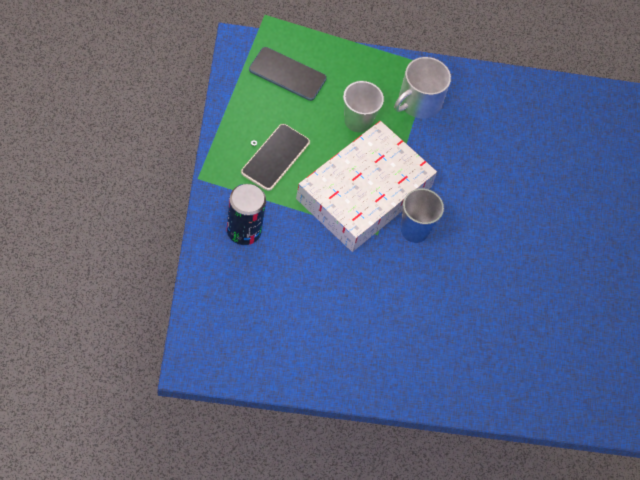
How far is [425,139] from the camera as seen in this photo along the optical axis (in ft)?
8.66

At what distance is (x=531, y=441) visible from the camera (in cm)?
236.3

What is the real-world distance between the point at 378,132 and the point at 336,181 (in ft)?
0.47

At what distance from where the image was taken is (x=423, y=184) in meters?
2.53

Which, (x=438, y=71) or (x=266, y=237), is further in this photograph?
(x=438, y=71)

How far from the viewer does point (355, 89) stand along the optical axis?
2601mm

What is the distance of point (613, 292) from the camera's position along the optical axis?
8.249 ft

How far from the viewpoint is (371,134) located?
2560mm

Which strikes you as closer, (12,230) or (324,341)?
(324,341)

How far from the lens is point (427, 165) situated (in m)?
2.54

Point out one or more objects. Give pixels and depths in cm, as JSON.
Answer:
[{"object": "phone", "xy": [287, 73], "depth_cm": 266.9}, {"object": "cup", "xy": [361, 105], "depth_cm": 264.0}]

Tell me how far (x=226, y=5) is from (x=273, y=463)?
127.9 cm

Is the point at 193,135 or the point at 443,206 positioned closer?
the point at 443,206

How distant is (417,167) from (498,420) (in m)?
0.51

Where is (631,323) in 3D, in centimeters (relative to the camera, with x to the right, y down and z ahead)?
(58.6, 15.7, 248.6)

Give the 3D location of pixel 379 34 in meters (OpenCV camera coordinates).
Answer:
(0.159, -0.549, 3.526)

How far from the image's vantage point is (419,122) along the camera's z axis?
2.66 m

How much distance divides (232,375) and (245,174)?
1.366 feet
